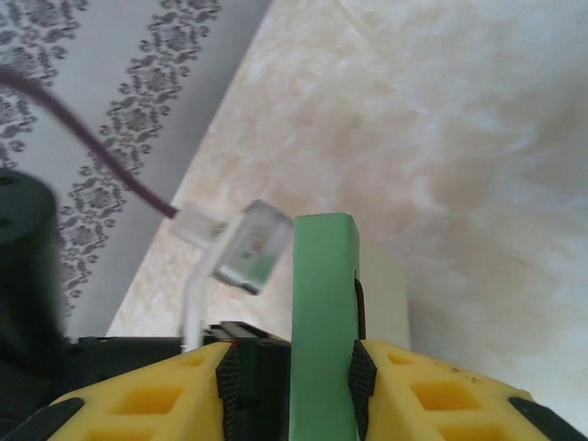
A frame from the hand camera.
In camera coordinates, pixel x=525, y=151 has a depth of 20 centimeters.
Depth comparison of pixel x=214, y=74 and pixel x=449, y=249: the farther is pixel x=214, y=74.
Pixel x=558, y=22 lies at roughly 21 centimeters from the camera.
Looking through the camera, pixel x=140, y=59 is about 46 centimeters away.
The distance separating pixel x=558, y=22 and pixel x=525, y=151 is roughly 8 centimeters.
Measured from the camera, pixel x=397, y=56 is 28 centimeters away.
